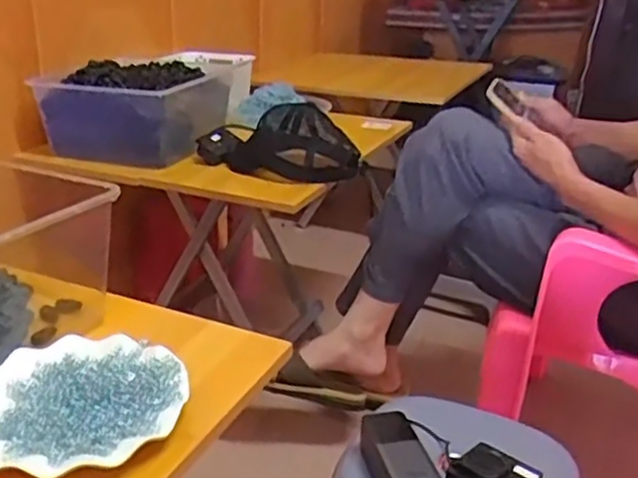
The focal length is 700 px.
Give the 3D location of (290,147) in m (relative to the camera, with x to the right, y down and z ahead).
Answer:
(-0.052, -0.165, 1.269)

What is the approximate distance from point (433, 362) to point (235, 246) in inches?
23.55

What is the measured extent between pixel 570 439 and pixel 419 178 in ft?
3.109

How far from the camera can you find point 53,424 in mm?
547

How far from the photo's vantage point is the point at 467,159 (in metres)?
1.148

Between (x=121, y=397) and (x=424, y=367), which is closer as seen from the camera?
(x=121, y=397)

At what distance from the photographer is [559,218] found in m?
1.167

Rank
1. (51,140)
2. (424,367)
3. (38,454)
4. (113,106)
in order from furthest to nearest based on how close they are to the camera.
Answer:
(424,367), (51,140), (113,106), (38,454)

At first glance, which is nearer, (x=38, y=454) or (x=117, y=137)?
(x=38, y=454)

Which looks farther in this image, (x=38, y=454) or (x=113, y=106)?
(x=113, y=106)

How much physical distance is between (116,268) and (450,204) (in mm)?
943

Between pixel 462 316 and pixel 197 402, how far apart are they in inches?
52.77

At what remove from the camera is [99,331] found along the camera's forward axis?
72.8 centimetres

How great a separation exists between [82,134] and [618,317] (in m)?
0.975

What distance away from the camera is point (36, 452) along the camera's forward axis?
0.527 m

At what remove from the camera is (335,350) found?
4.166 ft

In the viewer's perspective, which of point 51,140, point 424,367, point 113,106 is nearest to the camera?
point 113,106

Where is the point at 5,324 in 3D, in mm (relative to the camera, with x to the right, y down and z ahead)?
(-320, 87, 689)

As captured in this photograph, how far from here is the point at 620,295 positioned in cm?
104.7

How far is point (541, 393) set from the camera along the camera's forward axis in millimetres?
1741

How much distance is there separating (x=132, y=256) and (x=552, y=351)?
1.043m

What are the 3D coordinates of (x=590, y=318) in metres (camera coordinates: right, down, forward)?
(0.400, 0.118, 1.083)

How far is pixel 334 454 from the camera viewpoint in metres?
1.360
